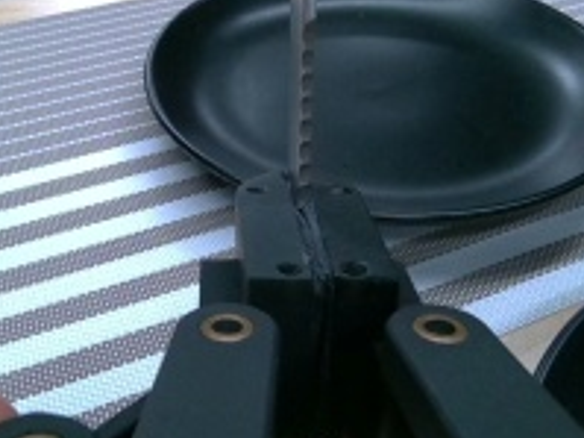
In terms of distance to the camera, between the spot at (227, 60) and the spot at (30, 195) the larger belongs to the spot at (227, 60).
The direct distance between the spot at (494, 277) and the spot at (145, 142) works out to 0.157 meters.
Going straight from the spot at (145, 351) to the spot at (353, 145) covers 0.126 meters.
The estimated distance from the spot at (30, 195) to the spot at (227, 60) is 0.118 meters.
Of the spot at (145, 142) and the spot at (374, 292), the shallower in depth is the spot at (374, 292).
